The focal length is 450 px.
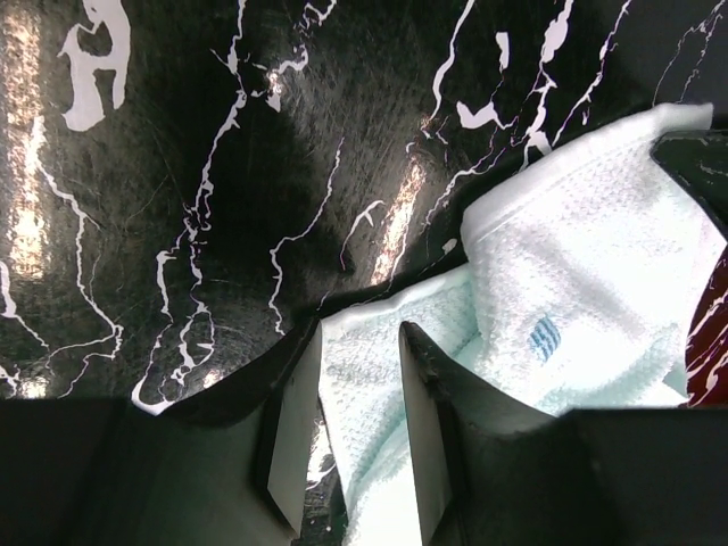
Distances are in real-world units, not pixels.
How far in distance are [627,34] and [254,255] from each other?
148 mm

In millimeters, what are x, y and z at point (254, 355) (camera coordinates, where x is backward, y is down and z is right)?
(-162, 29, -41)

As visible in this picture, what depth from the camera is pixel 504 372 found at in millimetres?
164

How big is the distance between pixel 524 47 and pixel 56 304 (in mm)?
162

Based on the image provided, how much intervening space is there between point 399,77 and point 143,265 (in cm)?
9.3

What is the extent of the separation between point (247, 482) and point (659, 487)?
5.4 cm

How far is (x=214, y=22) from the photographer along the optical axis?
106mm

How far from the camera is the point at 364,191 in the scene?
0.14 metres

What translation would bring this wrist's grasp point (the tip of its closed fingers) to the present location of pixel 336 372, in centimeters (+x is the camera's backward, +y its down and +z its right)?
(-2.5, 1.8, -1.0)

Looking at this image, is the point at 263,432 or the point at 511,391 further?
the point at 511,391

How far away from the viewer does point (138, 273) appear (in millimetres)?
130

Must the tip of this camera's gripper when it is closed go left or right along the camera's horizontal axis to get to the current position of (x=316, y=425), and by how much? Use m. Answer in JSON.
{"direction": "left", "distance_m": 0.020}

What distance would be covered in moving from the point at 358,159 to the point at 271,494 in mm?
97

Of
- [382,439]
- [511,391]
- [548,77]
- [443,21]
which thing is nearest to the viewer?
[443,21]

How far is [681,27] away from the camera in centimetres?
15.9

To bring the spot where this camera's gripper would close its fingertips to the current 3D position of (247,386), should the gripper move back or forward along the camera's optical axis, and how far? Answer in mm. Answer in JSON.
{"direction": "back", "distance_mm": 60}

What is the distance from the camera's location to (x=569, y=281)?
0.596 ft

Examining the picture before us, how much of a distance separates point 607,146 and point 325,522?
0.23m

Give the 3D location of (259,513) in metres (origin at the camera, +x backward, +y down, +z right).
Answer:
(-0.075, 0.040, -0.018)

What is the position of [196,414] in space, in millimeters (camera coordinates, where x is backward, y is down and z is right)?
(-71, 22, -27)

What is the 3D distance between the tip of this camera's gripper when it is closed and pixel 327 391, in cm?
4.2

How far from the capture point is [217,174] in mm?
125

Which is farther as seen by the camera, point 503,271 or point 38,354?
point 503,271

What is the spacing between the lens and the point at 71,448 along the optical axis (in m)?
0.03

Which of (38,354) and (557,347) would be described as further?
(557,347)

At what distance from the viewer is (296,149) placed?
12.9cm

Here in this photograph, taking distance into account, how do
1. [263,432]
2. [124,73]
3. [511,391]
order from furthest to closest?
[511,391]
[124,73]
[263,432]
